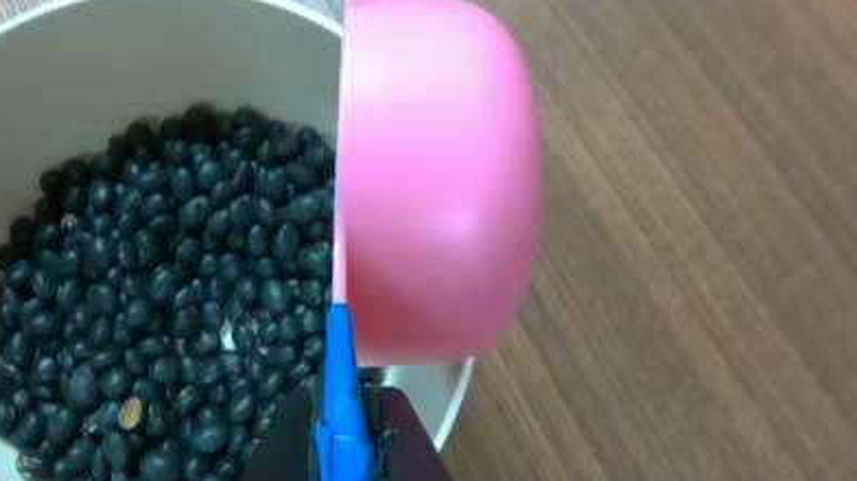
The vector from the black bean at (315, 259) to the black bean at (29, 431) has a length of 9.7cm.
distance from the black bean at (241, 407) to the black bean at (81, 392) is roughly 4.6cm
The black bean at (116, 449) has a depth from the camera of 20.1cm.
